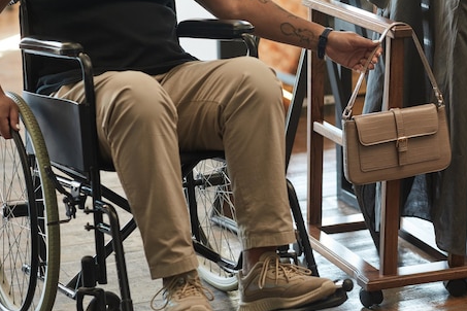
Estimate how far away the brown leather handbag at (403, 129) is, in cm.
406.3
